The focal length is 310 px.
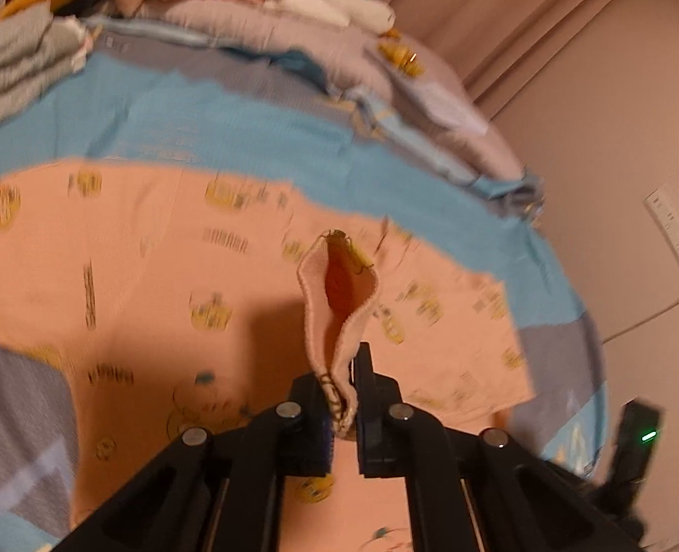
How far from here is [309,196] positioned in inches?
10.58

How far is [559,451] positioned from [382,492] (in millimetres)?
318

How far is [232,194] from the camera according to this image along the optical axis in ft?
0.71

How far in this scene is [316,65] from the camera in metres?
0.38

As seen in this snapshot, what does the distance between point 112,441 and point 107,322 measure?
61mm

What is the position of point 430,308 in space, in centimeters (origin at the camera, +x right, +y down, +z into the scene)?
(8.2, 2.9, 26.5)

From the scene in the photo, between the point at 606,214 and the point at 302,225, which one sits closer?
the point at 302,225

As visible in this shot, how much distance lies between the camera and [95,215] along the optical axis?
0.14 metres

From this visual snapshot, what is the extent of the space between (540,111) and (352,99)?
1334 mm

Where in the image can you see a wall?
[646,149]

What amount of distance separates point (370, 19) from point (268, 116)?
2.388 ft

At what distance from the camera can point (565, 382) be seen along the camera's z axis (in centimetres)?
37.4

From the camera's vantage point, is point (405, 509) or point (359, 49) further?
point (359, 49)

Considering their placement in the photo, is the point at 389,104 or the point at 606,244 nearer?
the point at 389,104

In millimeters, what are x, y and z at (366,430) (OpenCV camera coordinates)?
(7, 40, 72)

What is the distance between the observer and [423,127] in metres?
0.51

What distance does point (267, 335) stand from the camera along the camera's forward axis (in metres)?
0.18

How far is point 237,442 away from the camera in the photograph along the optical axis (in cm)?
6.9
